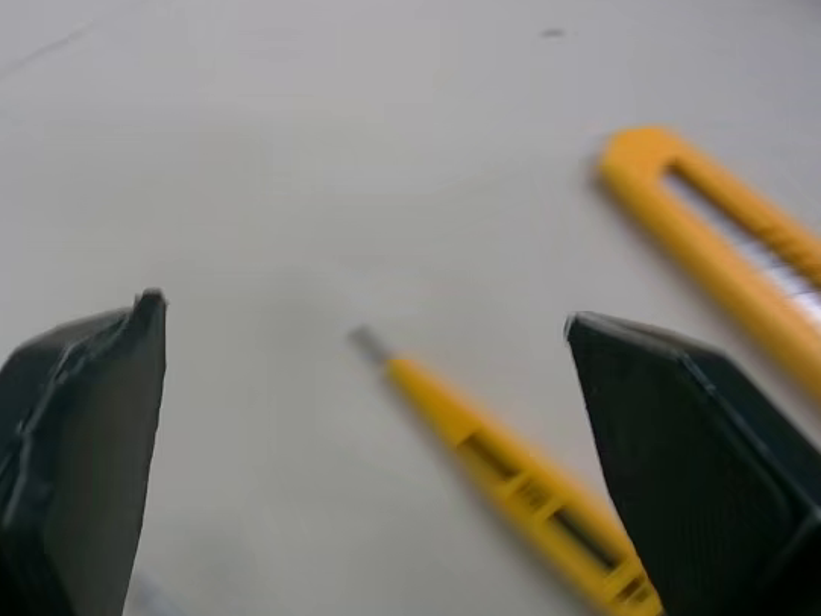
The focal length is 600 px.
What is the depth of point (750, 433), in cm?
6.0
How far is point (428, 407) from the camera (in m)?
0.141
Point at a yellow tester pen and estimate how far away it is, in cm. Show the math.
Pixel: (745, 251)
Edges: (702, 284), (778, 208)
Size in the image = sqrt((778 - 702)^2 + (284 - 208)^2) = 107 px
Real size ≈ 2.5 cm
Depth = focal length * real size / size in the image = 600 * 2.5 / 107 = 14.0 cm
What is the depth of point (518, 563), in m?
0.121
